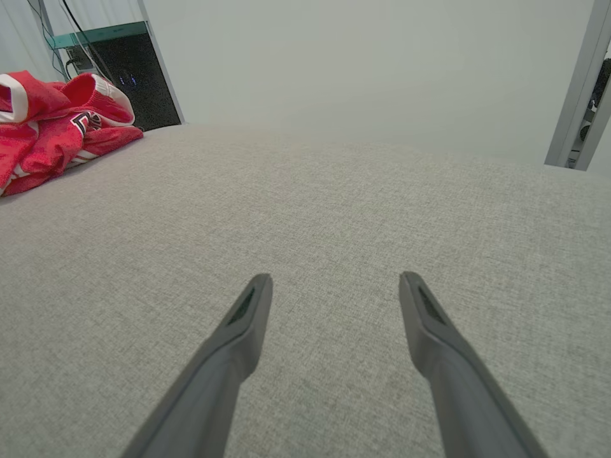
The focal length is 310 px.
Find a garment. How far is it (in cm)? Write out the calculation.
Location: (26, 123)
Opposite edges: (28, 72), (35, 186)
Size in pixels = sqrt((35 - 28)^2 + (186 - 72)^2) = 114 px
True size: about 12.1 cm
Distance = focal length * true size / size in pixels = 310 * 12.1 / 114 = 32.9 cm
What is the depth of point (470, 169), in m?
0.286
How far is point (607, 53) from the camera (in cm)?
42.7
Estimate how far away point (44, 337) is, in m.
0.169
